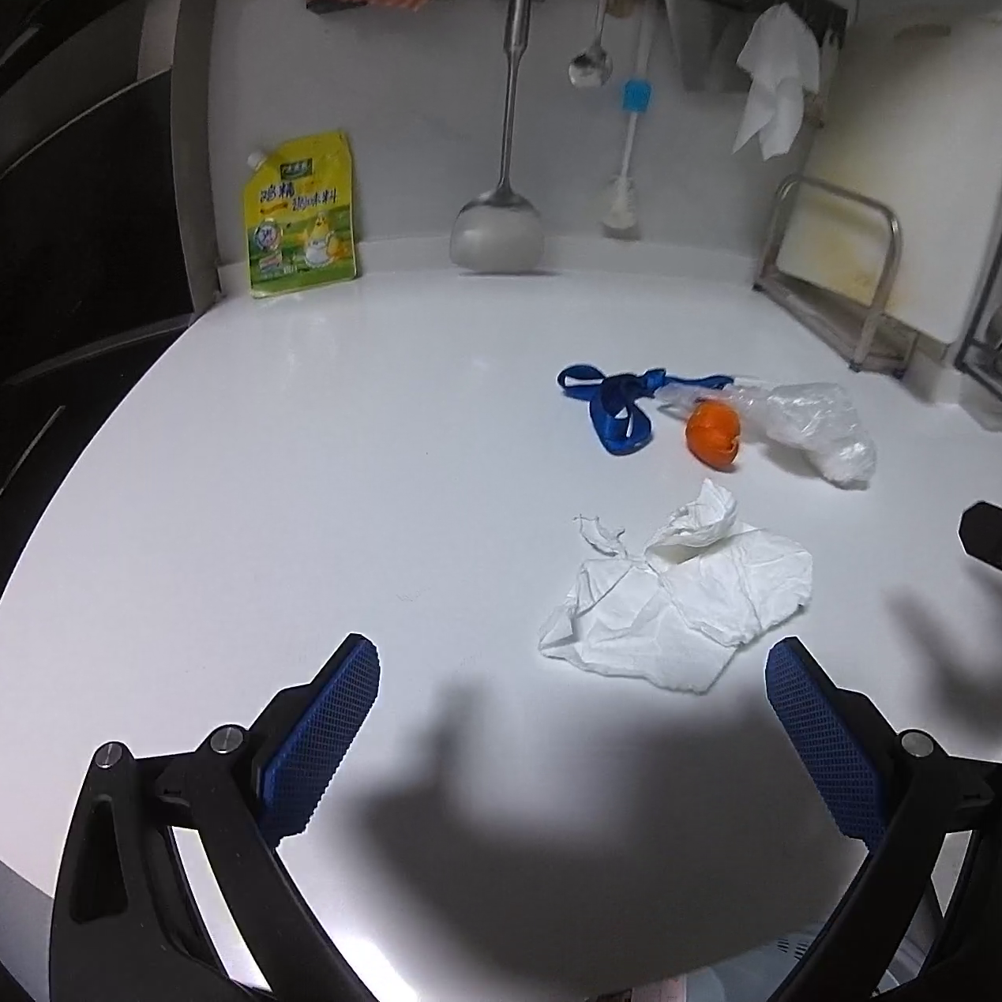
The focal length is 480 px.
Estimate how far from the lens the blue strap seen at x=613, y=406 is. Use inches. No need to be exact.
10 in

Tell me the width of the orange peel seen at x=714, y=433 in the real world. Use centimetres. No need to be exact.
3 cm

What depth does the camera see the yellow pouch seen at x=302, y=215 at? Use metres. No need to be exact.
0.38 m

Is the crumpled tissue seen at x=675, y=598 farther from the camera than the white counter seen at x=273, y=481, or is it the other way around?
the white counter

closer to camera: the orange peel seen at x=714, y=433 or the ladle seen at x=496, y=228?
the orange peel

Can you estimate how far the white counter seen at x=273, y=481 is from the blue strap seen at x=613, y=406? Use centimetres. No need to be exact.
19 cm

